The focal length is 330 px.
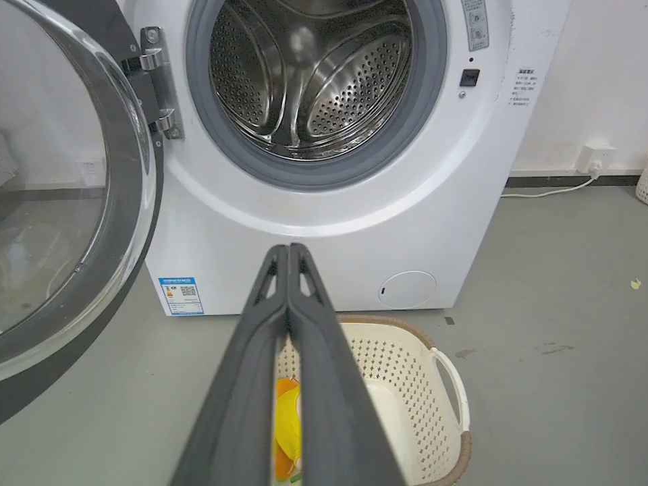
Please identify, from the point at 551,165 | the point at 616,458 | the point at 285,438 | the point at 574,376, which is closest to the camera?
the point at 285,438

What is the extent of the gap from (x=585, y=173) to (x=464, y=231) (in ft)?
2.924

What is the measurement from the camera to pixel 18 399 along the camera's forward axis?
298mm

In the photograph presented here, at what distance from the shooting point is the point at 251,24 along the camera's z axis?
667mm

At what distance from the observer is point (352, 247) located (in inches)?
23.06

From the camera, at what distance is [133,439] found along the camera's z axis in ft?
1.683

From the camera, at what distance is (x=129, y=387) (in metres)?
0.578

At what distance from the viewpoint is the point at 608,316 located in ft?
2.487

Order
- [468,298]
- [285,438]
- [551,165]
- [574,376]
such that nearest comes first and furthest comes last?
[285,438] < [574,376] < [468,298] < [551,165]

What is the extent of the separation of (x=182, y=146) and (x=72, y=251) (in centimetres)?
21.4

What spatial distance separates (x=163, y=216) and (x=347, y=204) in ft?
0.987

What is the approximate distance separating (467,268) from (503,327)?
0.622 ft

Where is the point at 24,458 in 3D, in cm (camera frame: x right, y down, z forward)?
(-48.3, 35.2, 47.5)

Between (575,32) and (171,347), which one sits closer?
(171,347)

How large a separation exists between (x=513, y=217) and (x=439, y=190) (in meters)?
0.665

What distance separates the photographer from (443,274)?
65.4cm

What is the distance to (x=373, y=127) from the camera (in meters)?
0.518

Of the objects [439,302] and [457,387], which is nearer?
[457,387]

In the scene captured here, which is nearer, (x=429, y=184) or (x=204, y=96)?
(x=204, y=96)

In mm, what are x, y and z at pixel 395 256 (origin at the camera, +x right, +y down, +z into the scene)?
(126, 25, 610)

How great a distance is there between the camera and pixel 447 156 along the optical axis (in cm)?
51.2

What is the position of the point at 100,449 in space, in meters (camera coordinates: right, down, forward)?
(-0.361, 0.337, 0.497)

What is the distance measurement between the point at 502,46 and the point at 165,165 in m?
0.480
